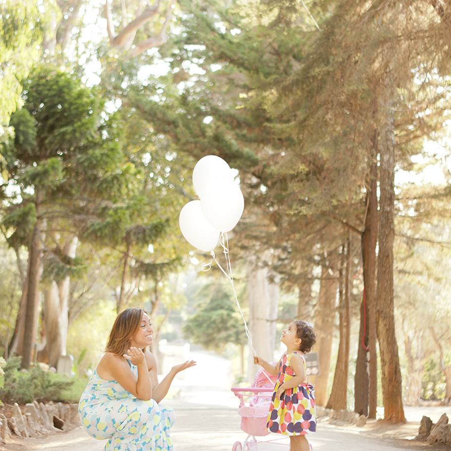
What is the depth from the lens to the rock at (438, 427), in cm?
823.4
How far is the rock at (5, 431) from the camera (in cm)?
693.0
